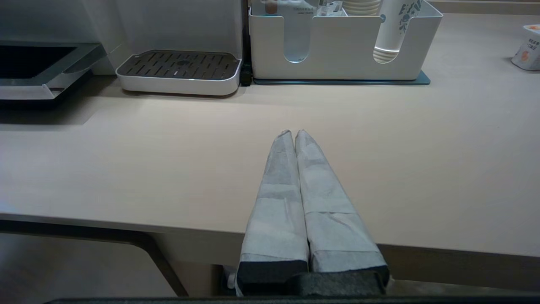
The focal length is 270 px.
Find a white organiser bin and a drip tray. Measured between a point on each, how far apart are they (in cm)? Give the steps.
White organiser bin: at (340, 59), depth ≈ 43.3 cm
Drip tray: at (154, 71), depth ≈ 42.6 cm
Difference across the image ≈ 29.3 cm
Depth difference = 43.3 − 42.6 = 0.7 cm
Distance = √(difference across the image² + depth difference²) = √(29.3² + 0.7²) = 29.3 cm
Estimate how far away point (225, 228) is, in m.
0.264
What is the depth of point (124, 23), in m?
0.437
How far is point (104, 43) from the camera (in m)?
0.426
